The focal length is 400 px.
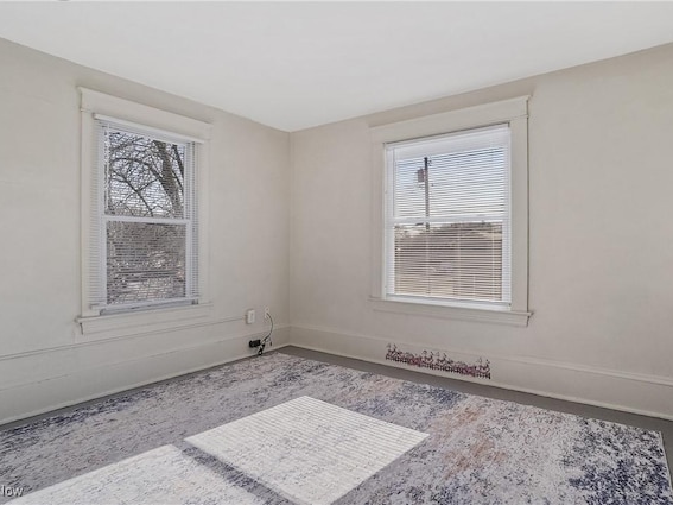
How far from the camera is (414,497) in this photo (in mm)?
1873

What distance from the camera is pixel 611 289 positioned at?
2950 mm

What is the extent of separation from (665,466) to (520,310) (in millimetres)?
1366

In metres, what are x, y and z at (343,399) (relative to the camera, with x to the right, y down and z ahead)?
(0.05, 1.13, 3.11)

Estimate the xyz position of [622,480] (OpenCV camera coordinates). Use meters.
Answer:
(1.42, 1.13, 2.00)

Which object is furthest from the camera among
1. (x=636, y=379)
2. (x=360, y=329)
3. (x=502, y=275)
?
(x=360, y=329)

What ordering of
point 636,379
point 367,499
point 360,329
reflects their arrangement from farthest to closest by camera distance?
point 360,329 > point 636,379 > point 367,499

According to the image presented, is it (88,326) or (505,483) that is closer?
(505,483)

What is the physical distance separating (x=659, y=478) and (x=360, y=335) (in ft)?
8.73

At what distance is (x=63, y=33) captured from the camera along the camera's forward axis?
2639mm

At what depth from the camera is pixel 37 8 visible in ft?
7.79

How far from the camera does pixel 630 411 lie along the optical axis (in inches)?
112

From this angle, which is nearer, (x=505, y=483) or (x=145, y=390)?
(x=505, y=483)

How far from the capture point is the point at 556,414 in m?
2.81

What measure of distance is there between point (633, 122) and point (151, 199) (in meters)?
3.80

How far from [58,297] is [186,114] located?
1925 millimetres

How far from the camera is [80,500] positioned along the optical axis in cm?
182

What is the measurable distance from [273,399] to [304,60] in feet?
8.45

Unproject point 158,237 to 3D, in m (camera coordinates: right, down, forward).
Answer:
(-1.57, -0.14, 3.58)

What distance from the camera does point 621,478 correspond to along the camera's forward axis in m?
2.02

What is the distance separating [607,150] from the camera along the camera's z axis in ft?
9.71

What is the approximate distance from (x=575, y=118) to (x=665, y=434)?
225 centimetres

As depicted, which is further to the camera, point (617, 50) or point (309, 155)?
point (309, 155)
